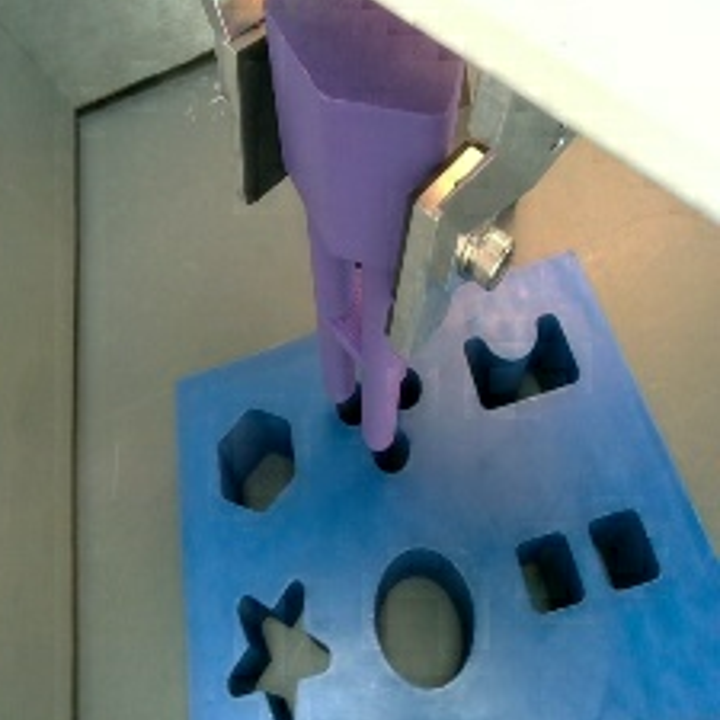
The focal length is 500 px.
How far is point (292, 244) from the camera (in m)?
0.372
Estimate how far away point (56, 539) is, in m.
0.299
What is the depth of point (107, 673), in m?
0.277
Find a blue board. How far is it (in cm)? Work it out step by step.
Location: (536, 452)
Edges: (184, 522), (686, 500)
Span in pixels = sqrt((686 - 184)^2 + (522 - 500)^2) = 502 px
Real span ≈ 23.1 cm
Distance from the camera = focal length * real span / span in pixels = 500 * 23.1 / 502 = 23.0 cm
